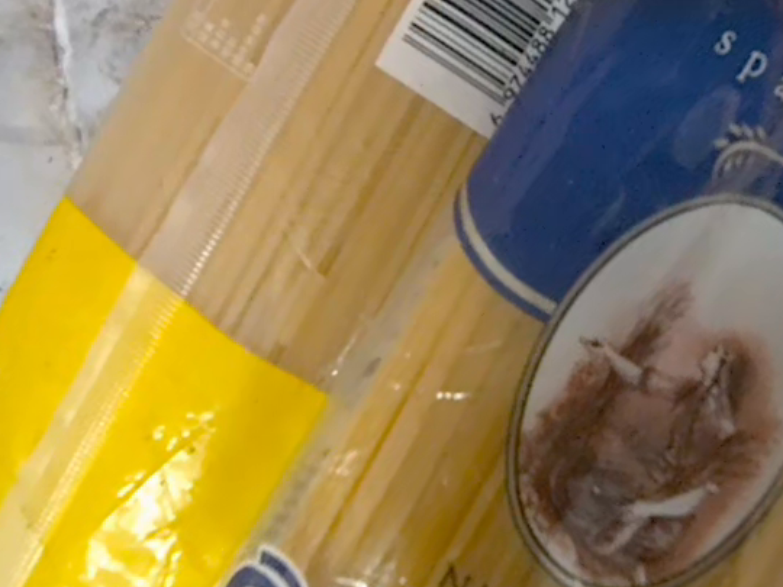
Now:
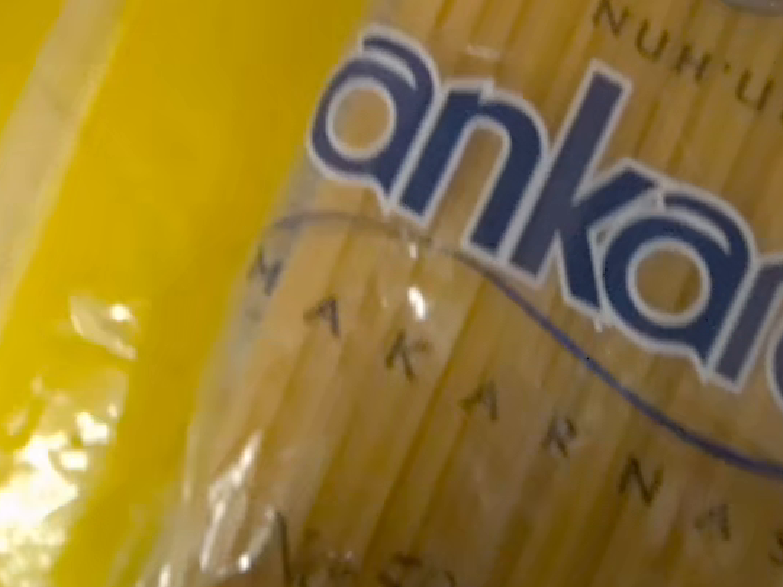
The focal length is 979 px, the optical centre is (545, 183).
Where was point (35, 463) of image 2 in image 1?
out of view
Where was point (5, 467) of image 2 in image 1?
out of view
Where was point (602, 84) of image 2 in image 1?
out of view
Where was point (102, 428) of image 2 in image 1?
out of view
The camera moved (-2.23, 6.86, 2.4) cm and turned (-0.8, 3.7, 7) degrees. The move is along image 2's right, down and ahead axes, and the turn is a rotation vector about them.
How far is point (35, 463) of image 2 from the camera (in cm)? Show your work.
In image 1: out of view, so can't triangulate
Depth ≈ 12.6 cm
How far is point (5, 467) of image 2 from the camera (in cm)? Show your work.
In image 1: out of view, so can't triangulate
Depth ≈ 12.6 cm
